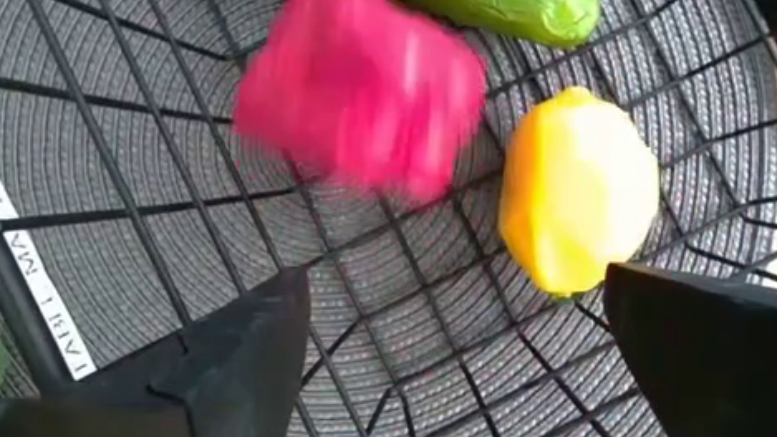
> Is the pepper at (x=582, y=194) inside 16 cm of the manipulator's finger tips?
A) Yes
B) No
A)
